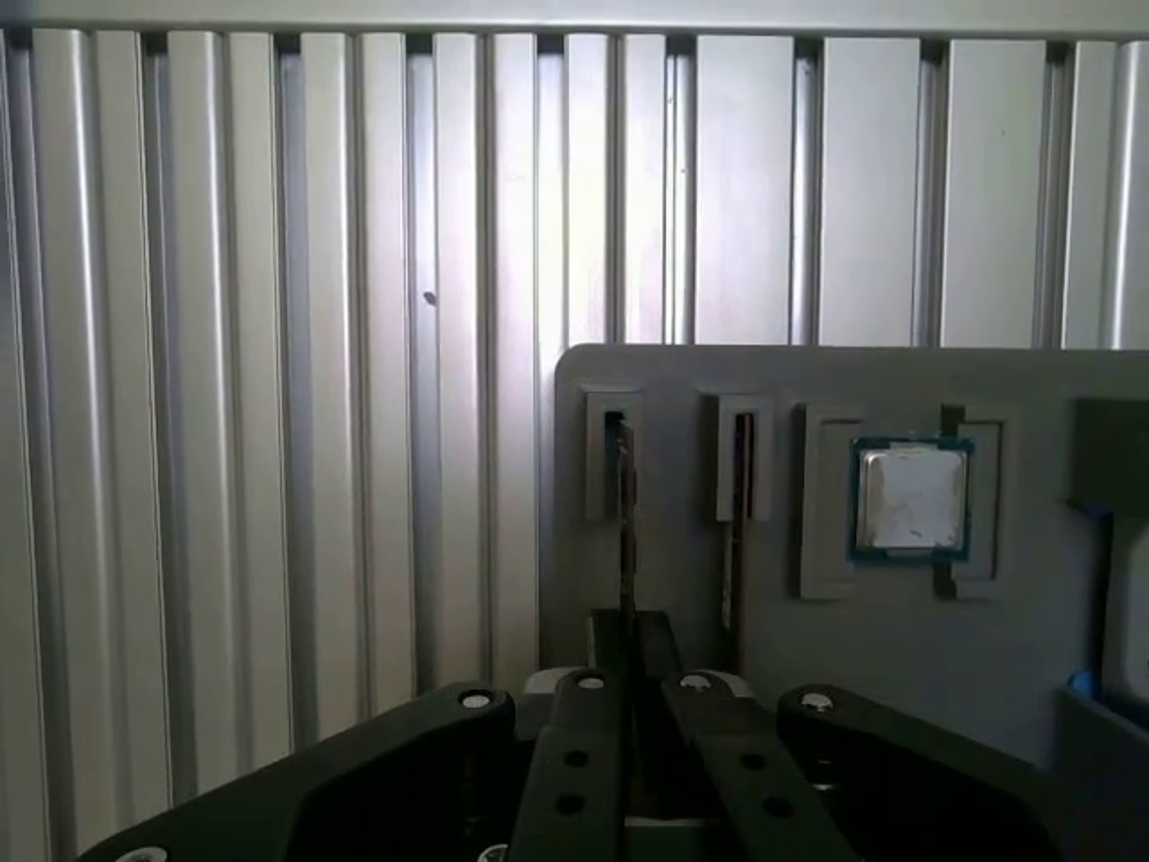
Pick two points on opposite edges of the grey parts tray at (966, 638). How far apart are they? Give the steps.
Physical span: about 16.9 cm
Edge pixels: (556, 519), (1098, 559)
Span in pixels = sqrt((1098 - 556)^2 + (559 - 519)^2) = 543 px
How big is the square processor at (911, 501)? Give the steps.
Physical span: about 3.6 cm
Edge pixels: (910, 561), (913, 440)
Span in pixels = sqrt((913 - 910)^2 + (561 - 440)^2) = 121 px
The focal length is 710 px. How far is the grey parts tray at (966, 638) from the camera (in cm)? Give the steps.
Depth = focal length * physical span / span in pixels = 710 * 16.9 / 543 = 22.1 cm
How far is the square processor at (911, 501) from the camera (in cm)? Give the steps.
Depth = focal length * physical span / span in pixels = 710 * 3.6 / 121 = 21.1 cm
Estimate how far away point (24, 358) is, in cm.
21.7
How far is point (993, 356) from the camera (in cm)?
21.4
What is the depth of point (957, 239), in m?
0.220
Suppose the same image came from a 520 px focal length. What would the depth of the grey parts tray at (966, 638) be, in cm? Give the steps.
Depth = focal length * physical span / span in pixels = 520 * 16.9 / 543 = 16.2 cm
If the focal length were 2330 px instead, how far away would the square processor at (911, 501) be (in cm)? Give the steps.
Depth = focal length * physical span / span in pixels = 2330 * 3.6 / 121 = 69.3 cm
